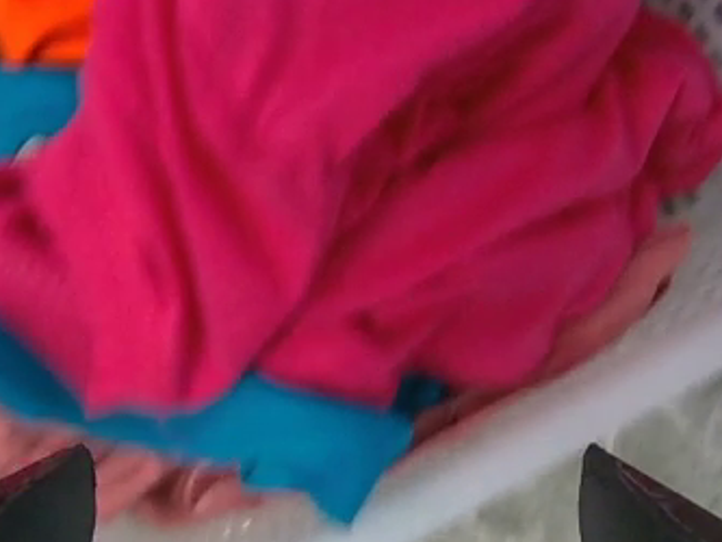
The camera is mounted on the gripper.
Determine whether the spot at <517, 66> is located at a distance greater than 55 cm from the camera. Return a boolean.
False
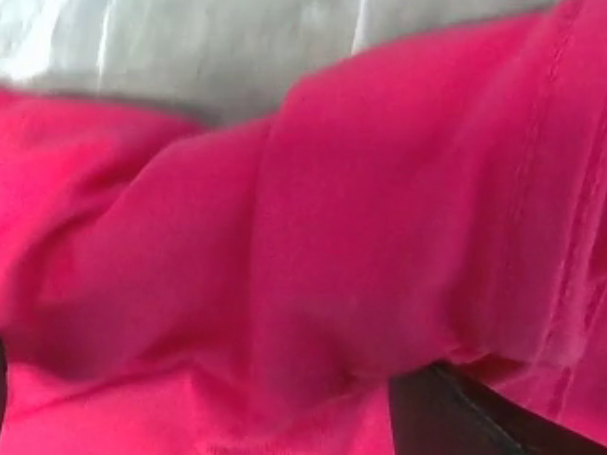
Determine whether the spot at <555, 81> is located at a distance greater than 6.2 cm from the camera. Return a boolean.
True
